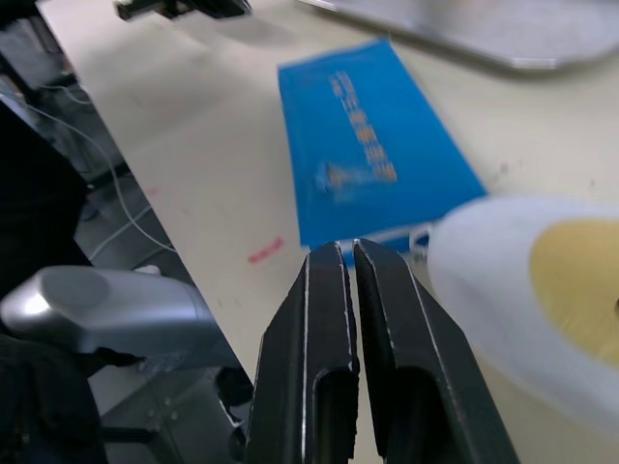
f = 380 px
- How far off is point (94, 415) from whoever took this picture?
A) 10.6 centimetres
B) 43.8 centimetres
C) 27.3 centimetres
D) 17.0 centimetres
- C)
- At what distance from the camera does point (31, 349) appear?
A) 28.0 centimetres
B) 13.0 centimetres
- A)
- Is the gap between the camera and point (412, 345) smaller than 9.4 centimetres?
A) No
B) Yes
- B)
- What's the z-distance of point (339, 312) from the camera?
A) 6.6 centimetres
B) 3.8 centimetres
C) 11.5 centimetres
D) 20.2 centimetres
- A)
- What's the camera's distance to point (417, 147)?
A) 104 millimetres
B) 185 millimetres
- B)
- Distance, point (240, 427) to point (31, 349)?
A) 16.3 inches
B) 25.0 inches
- B)
